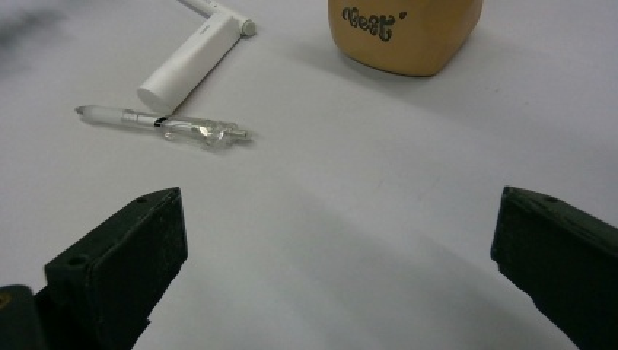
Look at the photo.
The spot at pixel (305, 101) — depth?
The distance from the camera to the spot at pixel (305, 101) comes out to 7 inches.
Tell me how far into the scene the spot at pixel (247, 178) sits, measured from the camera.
The distance from the camera to the spot at pixel (247, 178) comes out to 7 inches.
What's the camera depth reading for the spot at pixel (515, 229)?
The estimated depth of the spot at pixel (515, 229) from the camera is 3 inches.
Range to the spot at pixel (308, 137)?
Measured from the camera, the spot at pixel (308, 137) is 7 inches away.
